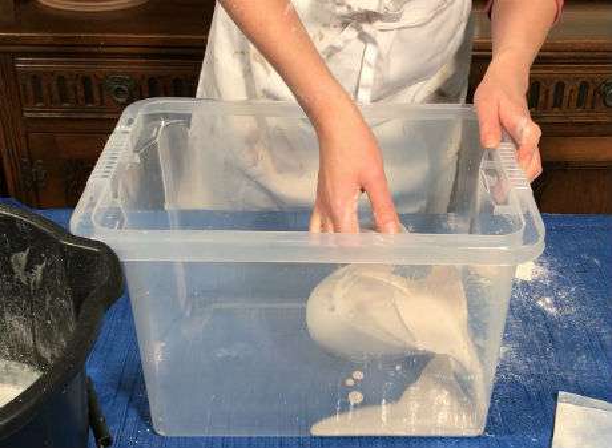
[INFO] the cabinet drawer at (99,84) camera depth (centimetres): 186.0
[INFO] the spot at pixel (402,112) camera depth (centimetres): 123.9
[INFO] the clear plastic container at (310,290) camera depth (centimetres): 102.8
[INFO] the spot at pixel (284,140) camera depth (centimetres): 126.4
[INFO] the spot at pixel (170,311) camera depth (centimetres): 104.9
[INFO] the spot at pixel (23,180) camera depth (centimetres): 198.8
